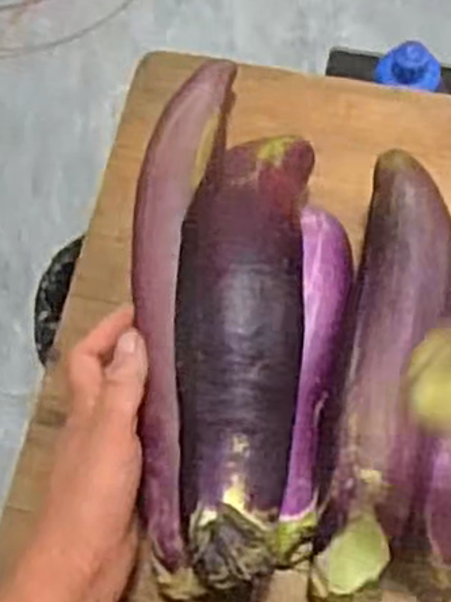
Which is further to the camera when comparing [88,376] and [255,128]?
[255,128]

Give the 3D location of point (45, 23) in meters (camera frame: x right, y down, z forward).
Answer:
(-0.329, -0.506, 1.583)

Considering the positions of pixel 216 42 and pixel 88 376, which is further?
pixel 216 42

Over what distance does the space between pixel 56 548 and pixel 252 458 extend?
98 mm

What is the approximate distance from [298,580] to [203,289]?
0.169 m

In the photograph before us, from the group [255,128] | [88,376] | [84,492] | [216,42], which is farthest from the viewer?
[216,42]

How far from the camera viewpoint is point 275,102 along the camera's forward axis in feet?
1.933

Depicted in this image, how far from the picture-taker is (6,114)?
4.978ft

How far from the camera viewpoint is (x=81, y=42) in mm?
1577

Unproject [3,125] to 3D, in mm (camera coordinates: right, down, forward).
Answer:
(-381, -302, 1511)

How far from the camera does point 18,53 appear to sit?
5.127 feet

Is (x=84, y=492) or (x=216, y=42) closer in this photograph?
(x=84, y=492)

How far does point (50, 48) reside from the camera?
5.148 ft

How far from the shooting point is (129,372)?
0.466 m

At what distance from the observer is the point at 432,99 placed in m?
0.582

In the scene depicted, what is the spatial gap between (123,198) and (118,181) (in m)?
0.014

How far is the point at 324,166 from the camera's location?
581mm

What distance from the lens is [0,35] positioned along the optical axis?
1.580m

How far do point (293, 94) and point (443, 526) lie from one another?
0.291 m

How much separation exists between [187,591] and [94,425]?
0.349 feet

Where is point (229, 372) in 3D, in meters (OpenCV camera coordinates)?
(0.002, 0.034, 0.439)

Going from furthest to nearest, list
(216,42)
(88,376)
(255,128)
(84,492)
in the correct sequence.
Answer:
1. (216,42)
2. (255,128)
3. (88,376)
4. (84,492)

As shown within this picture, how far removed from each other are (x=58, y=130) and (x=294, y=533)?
1.157 m
